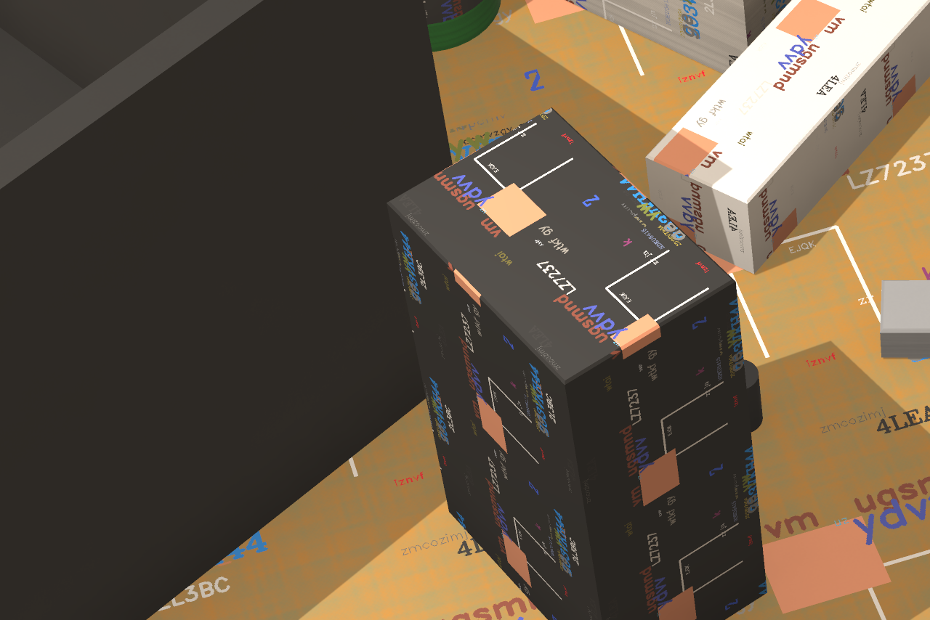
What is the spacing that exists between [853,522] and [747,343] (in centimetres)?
9.0

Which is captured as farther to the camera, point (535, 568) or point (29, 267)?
point (535, 568)

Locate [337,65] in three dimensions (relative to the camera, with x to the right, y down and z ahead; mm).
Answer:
(-41, -79, 1187)

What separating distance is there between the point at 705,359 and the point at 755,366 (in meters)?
0.140

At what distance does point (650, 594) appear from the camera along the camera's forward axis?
1202 millimetres

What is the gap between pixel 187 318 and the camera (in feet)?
3.934

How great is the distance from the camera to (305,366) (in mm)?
1258

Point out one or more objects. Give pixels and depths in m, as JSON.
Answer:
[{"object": "box", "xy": [582, 382], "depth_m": 1.111}]

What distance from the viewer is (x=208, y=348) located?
121.5 centimetres

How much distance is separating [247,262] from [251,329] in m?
0.030

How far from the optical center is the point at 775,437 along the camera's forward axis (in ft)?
4.225

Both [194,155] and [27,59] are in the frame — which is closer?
[194,155]

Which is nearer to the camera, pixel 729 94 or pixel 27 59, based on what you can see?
pixel 729 94

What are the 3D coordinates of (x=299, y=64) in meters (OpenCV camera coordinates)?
(-0.052, -0.078, 1.173)

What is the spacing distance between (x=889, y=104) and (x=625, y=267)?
0.890 feet

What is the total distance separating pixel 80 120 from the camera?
1119 mm

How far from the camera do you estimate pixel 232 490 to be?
126.5 cm

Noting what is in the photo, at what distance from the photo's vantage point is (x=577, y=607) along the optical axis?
1210 mm
